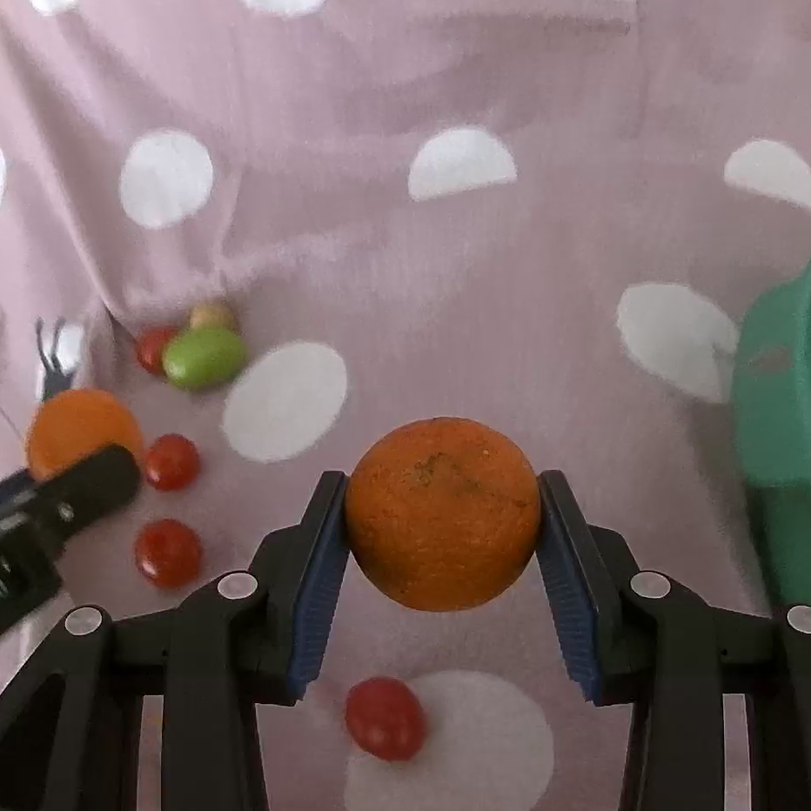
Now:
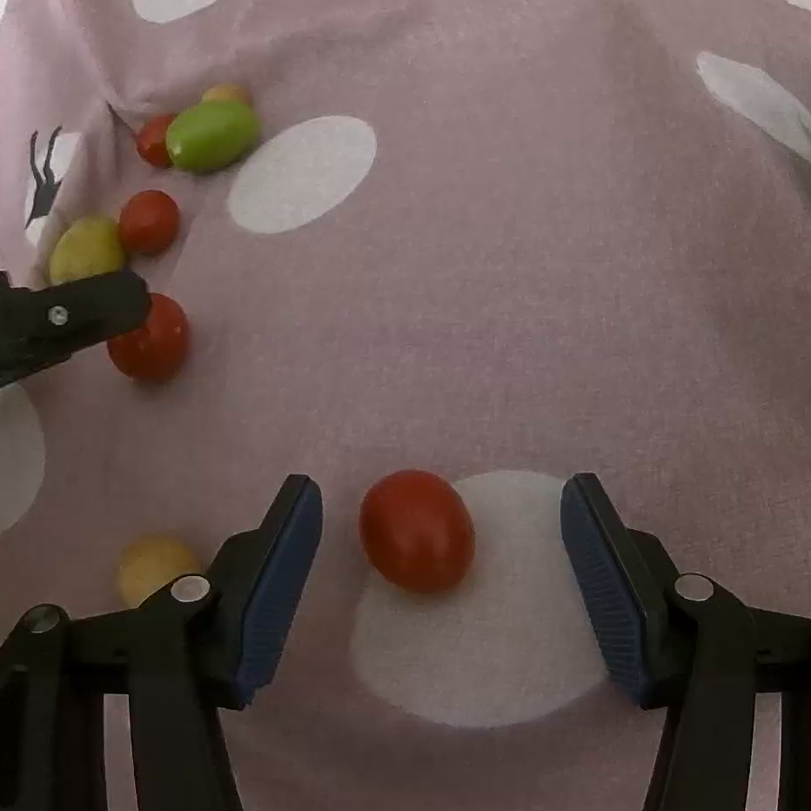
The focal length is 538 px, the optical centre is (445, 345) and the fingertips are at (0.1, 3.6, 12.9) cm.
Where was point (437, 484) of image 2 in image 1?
[399, 686]
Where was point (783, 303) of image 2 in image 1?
[674, 545]
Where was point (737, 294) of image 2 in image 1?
[638, 534]
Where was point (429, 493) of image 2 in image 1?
[393, 692]
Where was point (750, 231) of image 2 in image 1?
[652, 480]
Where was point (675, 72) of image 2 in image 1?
[599, 321]
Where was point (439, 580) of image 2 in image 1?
[402, 751]
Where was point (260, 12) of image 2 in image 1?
[239, 224]
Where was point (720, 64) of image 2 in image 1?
[641, 301]
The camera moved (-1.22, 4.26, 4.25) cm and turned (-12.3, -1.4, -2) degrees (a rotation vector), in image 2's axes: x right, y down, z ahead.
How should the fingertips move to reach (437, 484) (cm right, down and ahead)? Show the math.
Match in image 1: (399, 686)
Lens distortion: too large to triangulate
Depth ≈ 12.0 cm
Right of the camera = (x − centre x) × depth / focal length = (437 − 445) × 12.0 / 538 = -0.2 cm
Down from the camera = (y − centre y) × depth / focal length = (484 − 345) × 12.0 / 538 = 3.1 cm
Offset = (right, down, depth) − fingertips = (-0.2, 3.1, 12.0) − (0.1, 3.6, 12.9) = (-0.3, -0.5, -0.9) cm
Is that point where the fingertips would close? yes
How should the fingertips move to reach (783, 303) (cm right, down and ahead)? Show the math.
Match in image 1: (674, 545)
Lens distortion: too large to triangulate
Depth ≈ 11.8 cm
Right of the camera ≈ 8.7 cm
Down from the camera ≈ -1.1 cm
Offset = (right, down, depth) − fingertips = (8.7, -1.1, 11.8) − (0.1, 3.6, 12.9) = (8.6, -4.7, -1.1) cm
Is that point where the fingertips would close? no
